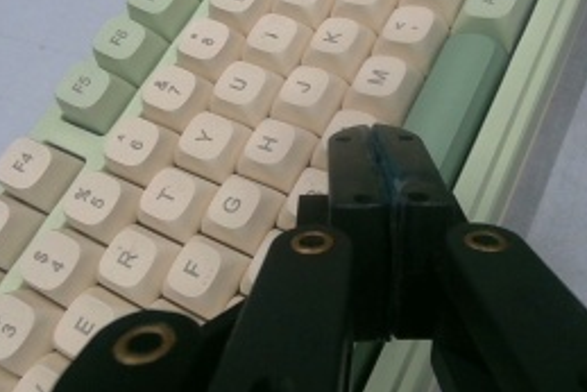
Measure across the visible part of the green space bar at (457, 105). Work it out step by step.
True span ≈ 1.7 cm
Endpoints: (423, 91), (481, 116)
Span in the image = √((481 − 423)² + (116 − 91)²) = 63 px
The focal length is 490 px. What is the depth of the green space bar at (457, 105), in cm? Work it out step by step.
Depth = focal length × true span ÷ span in the image = 490 × 1.7 ÷ 63 = 13.2 cm
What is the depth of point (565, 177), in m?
0.138
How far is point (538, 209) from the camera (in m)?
0.135
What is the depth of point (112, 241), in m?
0.130
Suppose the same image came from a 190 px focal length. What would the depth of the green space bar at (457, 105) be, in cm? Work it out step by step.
Depth = focal length × true span ÷ span in the image = 190 × 1.7 ÷ 63 = 5.1 cm
